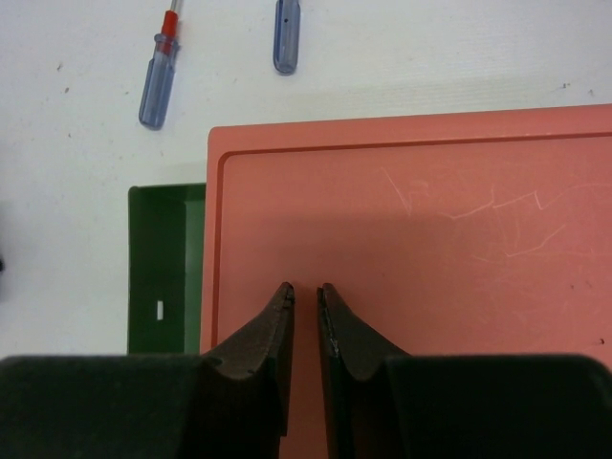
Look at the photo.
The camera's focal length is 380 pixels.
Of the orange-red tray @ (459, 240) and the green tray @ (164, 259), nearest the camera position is the orange-red tray.
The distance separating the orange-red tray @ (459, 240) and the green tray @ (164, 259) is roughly 23.0 centimeters.
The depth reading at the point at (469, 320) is 13.7 centimeters.
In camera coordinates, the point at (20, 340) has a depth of 35.1 centimeters.
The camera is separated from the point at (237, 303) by 15.6 centimeters.
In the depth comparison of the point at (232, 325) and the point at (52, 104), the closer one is the point at (232, 325).
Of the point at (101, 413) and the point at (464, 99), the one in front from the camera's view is the point at (101, 413).
